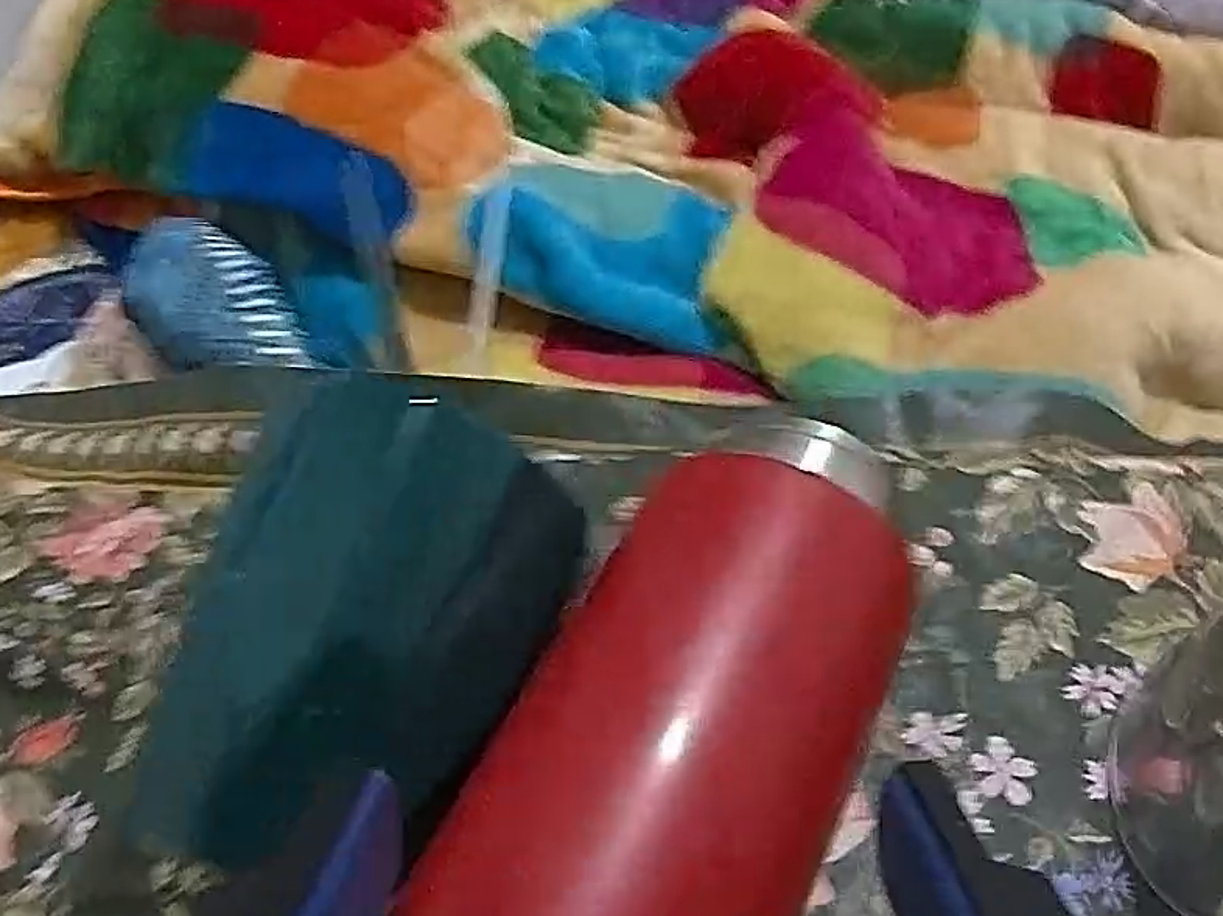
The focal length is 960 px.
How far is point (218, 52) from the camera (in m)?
0.445
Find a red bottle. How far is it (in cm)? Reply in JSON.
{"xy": [612, 887], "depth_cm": 12.9}
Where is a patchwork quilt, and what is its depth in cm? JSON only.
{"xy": [741, 171], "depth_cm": 47.4}
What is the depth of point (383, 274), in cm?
42.1
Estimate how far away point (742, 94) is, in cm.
51.7
